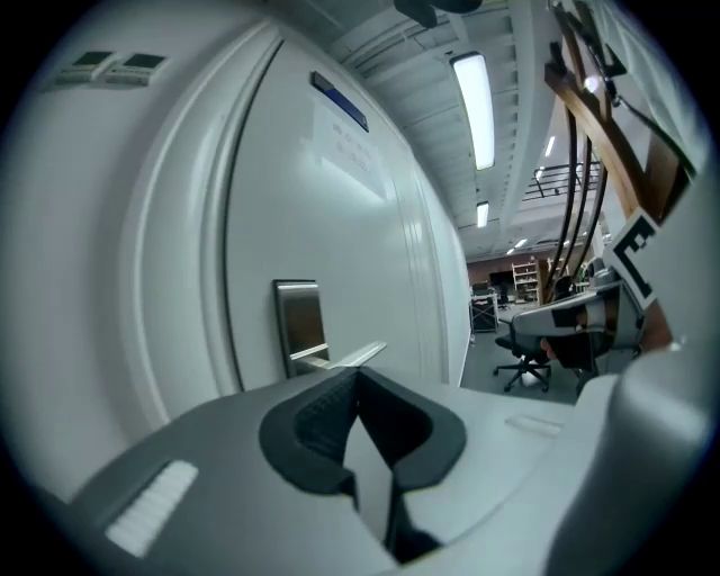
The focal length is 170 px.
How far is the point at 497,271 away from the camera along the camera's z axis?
3.57m

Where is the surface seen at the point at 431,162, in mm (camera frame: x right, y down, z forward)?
(829, -1417, 1564)

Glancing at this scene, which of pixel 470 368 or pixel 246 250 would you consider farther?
pixel 470 368

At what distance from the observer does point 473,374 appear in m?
1.58

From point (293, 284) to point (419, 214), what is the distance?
79.6cm

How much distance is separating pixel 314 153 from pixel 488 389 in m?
2.08

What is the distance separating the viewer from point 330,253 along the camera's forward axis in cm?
29.1

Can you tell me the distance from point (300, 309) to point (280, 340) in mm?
48

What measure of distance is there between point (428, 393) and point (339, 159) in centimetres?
45.6

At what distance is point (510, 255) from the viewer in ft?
11.13

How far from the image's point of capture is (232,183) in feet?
0.55

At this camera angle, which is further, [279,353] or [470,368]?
[470,368]

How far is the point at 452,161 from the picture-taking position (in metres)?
1.52

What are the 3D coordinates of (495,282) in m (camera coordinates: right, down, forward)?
(3.531, -0.136, 3.652)

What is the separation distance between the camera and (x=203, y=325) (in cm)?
13.5

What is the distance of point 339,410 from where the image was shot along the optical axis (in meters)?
0.08

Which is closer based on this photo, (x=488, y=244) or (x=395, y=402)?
(x=395, y=402)

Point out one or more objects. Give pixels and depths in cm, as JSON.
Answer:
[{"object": "plate", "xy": [300, 321], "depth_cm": 22.1}]
